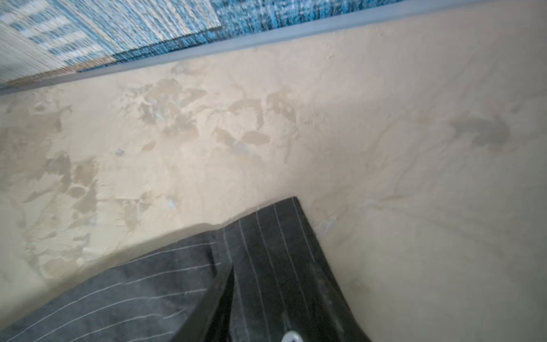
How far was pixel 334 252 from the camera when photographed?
0.343ft

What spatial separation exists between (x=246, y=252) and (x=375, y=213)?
0.241 ft

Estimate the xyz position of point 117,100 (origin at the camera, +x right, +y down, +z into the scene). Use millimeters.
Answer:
(-141, -59, 177)

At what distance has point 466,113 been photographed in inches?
3.94

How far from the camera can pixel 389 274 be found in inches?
3.78

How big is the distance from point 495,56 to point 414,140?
2.28 inches

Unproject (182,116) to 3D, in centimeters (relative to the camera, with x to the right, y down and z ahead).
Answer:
(-7.0, -3.8, 15.2)

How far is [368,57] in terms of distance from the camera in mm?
120

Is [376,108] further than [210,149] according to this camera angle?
No

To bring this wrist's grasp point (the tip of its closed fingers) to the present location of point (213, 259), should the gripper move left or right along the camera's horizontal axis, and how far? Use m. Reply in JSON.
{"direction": "left", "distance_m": 0.033}

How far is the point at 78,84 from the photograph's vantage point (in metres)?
0.198

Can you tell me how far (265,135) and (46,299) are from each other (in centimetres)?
21.6

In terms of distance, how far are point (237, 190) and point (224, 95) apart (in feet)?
0.223

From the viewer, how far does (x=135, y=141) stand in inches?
6.33

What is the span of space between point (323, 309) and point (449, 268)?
0.067 metres

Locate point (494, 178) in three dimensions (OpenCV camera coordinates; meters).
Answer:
(0.107, 0.004, 0.092)

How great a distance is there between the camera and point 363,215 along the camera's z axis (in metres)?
0.104

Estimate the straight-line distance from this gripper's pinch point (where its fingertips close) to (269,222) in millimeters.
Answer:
27

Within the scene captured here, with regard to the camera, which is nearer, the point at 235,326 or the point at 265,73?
the point at 235,326

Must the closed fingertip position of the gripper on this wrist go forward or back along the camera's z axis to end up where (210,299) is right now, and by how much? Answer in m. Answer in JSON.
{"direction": "back", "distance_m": 0.023}

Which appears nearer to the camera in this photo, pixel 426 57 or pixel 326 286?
pixel 326 286

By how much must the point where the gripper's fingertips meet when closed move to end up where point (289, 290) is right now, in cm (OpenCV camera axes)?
(1.1, 0.9, 0.6)

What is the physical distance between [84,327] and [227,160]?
0.462ft

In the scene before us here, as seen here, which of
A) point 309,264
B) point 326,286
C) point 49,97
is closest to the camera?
point 326,286

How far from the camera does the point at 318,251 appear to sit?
10.4 cm

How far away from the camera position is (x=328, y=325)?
6.6 centimetres

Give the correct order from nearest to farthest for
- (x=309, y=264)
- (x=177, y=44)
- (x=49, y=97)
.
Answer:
(x=309, y=264) < (x=177, y=44) < (x=49, y=97)
